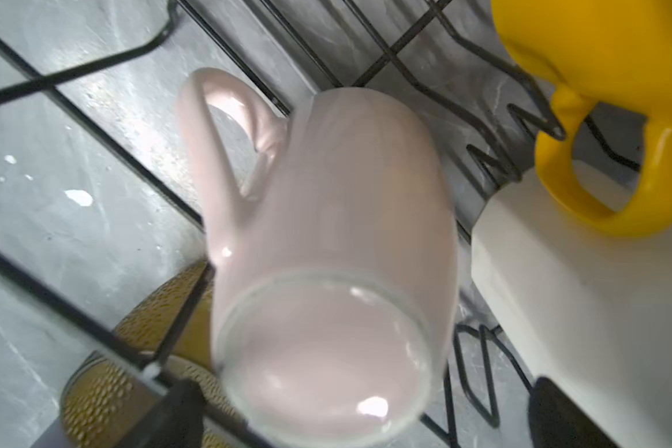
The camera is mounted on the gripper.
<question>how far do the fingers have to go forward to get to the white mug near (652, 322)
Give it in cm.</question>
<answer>1.8 cm</answer>
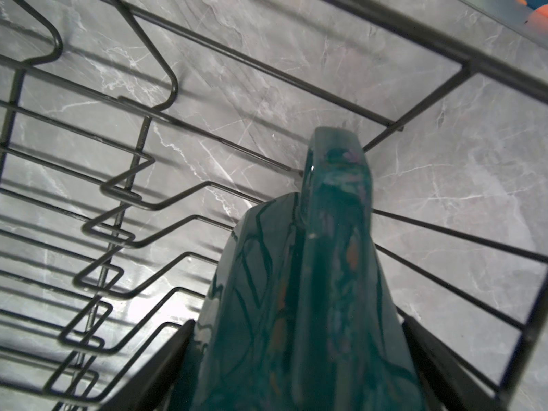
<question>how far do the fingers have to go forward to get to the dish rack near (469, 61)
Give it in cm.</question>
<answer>1.8 cm</answer>
